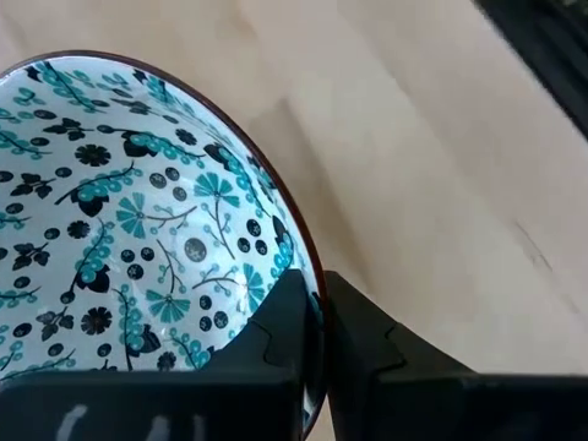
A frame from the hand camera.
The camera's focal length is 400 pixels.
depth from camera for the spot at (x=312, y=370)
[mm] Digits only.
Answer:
92
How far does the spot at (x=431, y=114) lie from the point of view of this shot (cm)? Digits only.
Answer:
21.0
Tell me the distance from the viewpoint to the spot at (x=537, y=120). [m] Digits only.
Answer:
0.199
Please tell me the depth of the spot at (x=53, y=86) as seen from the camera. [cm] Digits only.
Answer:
11.3
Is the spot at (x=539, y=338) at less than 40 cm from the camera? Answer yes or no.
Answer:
yes
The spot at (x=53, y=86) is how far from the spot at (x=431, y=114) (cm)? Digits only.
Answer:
17.3
